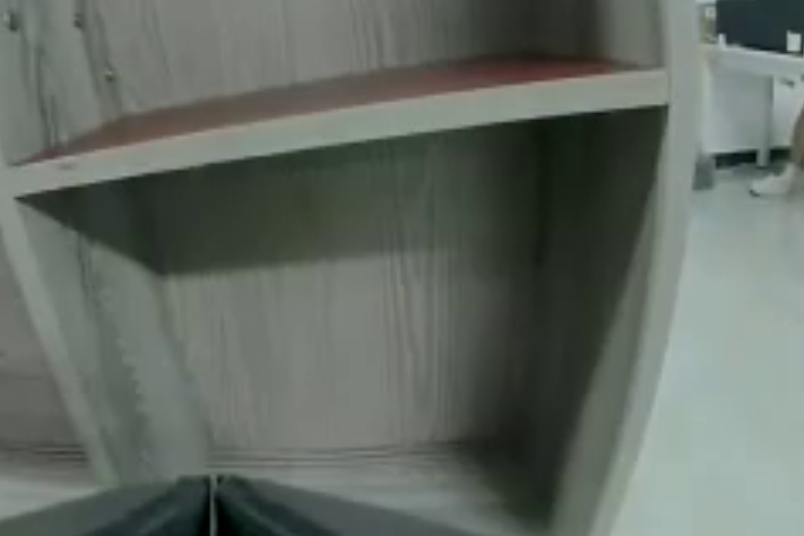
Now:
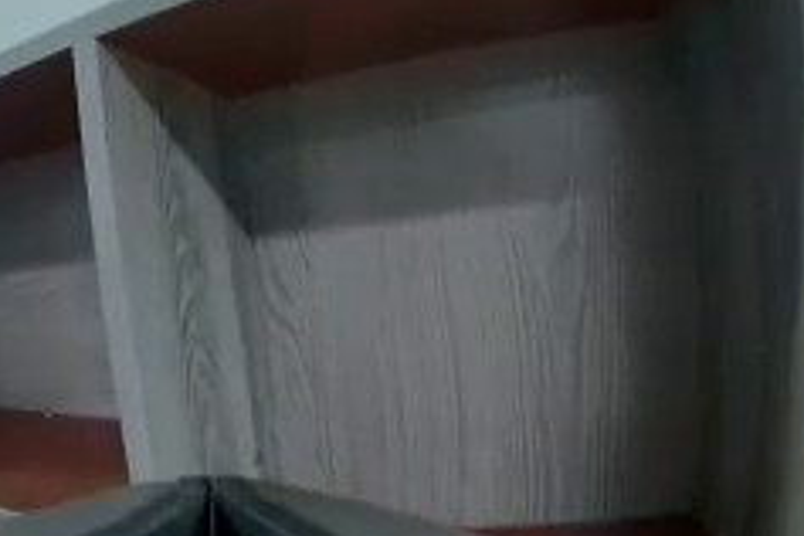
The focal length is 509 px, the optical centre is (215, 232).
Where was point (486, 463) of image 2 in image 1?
[313, 15]
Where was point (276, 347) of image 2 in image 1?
out of view
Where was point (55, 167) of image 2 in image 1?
out of view
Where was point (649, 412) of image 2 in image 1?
out of view
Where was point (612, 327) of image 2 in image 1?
out of view
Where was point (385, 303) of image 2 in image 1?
out of view
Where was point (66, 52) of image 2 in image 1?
out of view
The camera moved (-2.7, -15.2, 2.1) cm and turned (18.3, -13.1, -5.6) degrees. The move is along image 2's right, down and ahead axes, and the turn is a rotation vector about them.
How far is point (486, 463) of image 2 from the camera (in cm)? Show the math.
Match in image 1: (313, 15)
Lens distortion: too large to triangulate
Depth by eye ≈ 25.0 cm
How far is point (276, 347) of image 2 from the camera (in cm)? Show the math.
Match in image 1: out of view, so can't triangulate
Depth by eye ≈ 30.0 cm
